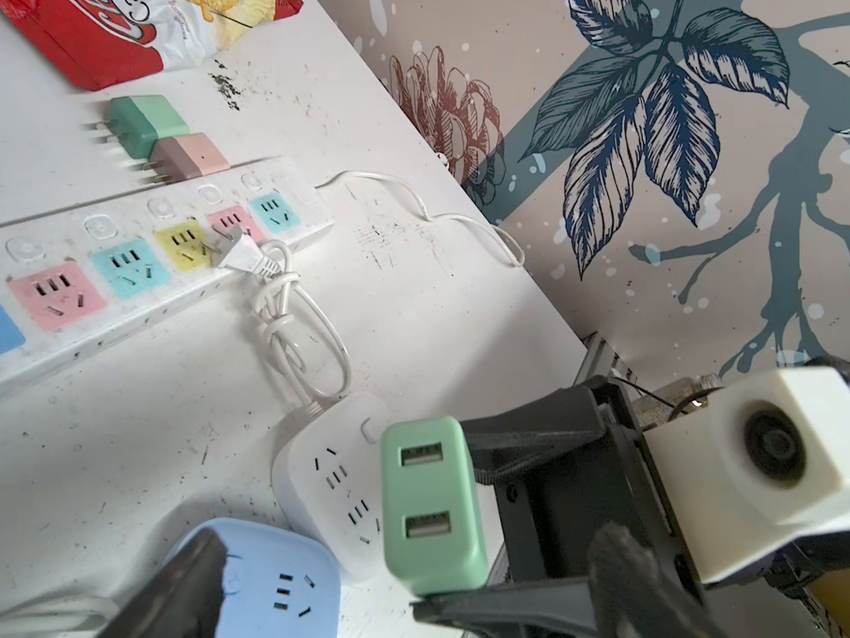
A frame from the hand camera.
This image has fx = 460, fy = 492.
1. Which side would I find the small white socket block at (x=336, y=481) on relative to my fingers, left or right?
left
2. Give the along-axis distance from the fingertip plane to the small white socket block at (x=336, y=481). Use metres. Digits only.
0.153
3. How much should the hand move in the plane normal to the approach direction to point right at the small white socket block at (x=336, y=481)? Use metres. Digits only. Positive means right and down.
(-0.043, 0.153)
